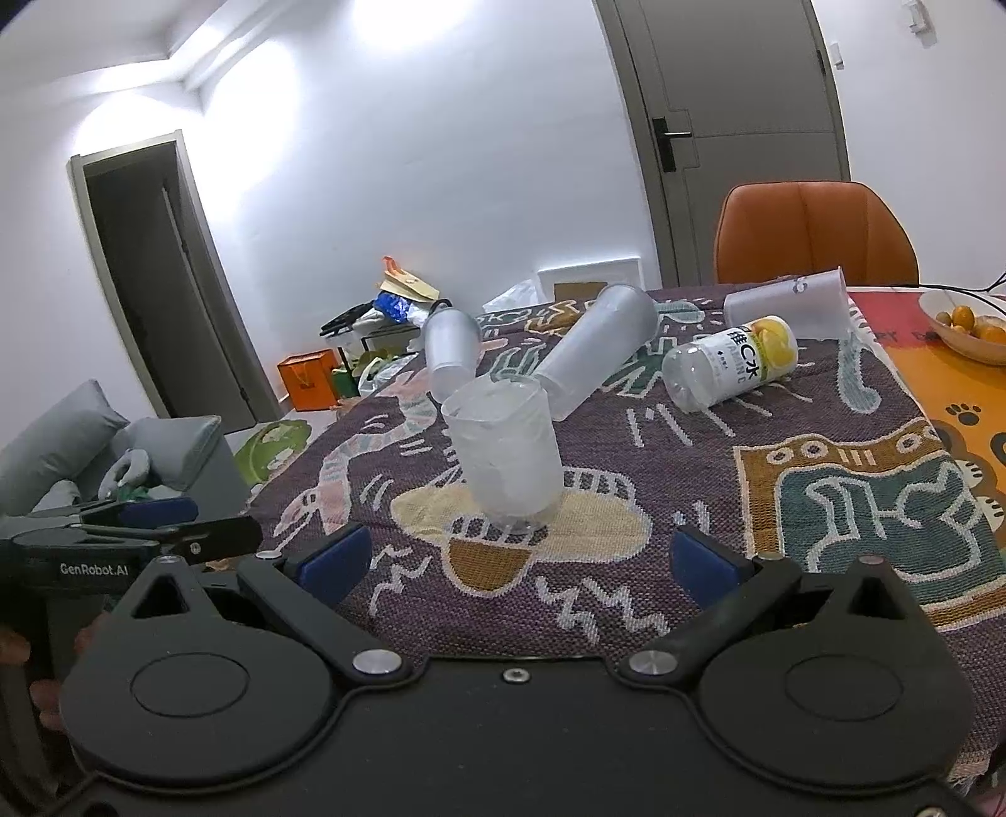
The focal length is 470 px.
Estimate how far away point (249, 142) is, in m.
2.037
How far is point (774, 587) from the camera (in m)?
0.074
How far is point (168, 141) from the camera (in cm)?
185.5
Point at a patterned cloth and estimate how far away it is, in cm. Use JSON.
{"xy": [825, 466], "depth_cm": 28.8}
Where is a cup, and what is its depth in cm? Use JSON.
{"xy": [620, 322], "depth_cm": 49.1}
